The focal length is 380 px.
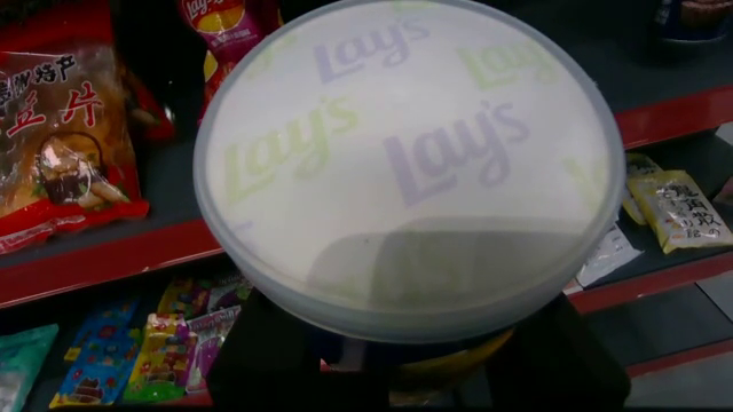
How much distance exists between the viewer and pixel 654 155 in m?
0.83

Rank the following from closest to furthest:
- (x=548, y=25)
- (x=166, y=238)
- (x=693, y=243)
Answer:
(x=166, y=238) < (x=548, y=25) < (x=693, y=243)

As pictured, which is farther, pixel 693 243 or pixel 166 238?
pixel 693 243

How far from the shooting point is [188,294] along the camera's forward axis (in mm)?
786

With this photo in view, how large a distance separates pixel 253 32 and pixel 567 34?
0.40 meters

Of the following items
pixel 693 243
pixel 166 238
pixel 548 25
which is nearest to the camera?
pixel 166 238

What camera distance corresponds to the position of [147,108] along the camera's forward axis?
0.46 metres

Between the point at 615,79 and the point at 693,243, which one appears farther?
the point at 693,243

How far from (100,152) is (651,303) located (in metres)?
1.28

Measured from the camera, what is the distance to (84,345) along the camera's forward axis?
2.459 feet

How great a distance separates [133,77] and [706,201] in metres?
1.02

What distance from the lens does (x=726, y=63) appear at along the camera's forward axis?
368mm

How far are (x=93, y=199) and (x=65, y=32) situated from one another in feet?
0.67

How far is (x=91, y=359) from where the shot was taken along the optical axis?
73.0 centimetres

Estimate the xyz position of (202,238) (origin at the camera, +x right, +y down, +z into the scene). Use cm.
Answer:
(-15.6, 2.5, 34.4)

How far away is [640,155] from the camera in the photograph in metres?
0.83

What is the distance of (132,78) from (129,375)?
0.56 meters

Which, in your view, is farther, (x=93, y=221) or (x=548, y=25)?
(x=548, y=25)

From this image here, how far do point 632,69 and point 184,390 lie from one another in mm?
817

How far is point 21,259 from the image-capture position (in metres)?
0.35

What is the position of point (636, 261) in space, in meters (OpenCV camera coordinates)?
(0.506, 0.094, 0.690)

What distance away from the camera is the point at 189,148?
0.45 meters

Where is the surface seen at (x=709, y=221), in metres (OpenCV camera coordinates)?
(0.658, 0.019, 0.705)
